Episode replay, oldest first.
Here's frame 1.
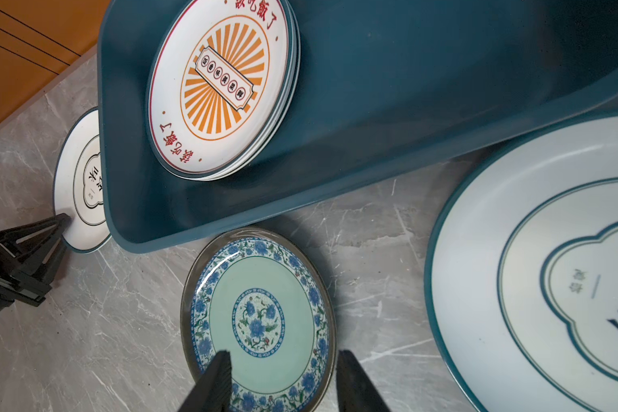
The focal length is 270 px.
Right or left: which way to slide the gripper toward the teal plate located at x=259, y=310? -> left
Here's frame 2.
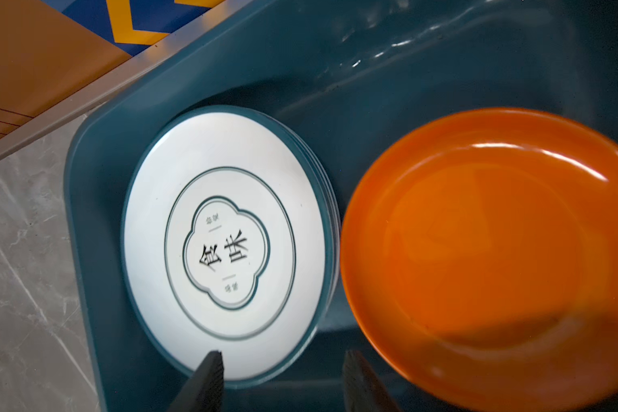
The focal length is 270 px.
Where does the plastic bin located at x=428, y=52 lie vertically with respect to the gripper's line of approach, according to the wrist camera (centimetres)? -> 9.4 up
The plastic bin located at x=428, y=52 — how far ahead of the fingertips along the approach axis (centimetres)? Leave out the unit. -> 13.3
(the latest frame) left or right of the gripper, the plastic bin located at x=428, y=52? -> right
